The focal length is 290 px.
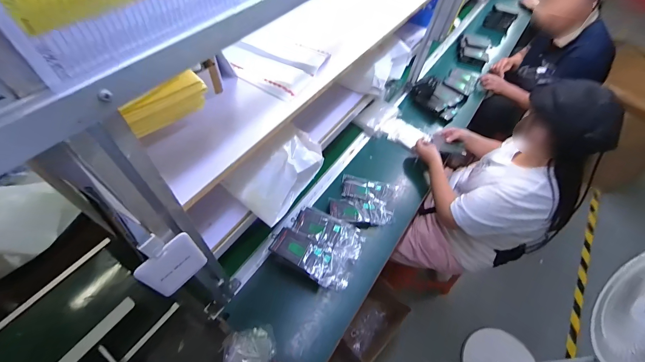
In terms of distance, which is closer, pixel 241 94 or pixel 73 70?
pixel 73 70

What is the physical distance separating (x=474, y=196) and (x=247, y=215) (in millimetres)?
670

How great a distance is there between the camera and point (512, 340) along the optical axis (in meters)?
1.293

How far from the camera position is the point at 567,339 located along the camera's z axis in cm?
141.7

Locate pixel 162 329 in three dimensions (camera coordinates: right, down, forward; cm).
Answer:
(-37.8, 35.3, 68.0)

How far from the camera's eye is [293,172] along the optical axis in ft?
2.037

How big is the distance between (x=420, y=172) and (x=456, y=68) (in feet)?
2.327

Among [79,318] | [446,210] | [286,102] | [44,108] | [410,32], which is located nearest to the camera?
[44,108]

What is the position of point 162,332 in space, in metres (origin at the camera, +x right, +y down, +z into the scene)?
(-0.380, 0.358, 0.680)

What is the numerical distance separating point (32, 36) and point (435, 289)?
1.611 metres

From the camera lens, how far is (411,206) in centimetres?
98.2

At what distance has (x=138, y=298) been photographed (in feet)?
2.151

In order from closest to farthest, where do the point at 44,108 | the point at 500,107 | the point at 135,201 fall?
the point at 44,108 < the point at 135,201 < the point at 500,107

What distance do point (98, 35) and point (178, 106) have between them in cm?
27.2

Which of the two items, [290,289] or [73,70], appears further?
[290,289]

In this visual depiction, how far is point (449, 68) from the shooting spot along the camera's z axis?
4.643 ft

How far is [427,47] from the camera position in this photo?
117.4cm

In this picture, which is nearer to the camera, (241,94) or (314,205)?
(241,94)

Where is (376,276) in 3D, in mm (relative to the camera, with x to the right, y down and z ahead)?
(161, 285, 859)

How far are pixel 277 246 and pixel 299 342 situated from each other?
26.6 cm

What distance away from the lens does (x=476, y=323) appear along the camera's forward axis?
1.334 m

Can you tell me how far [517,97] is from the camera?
4.194 ft

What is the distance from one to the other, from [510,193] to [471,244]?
28.0 centimetres
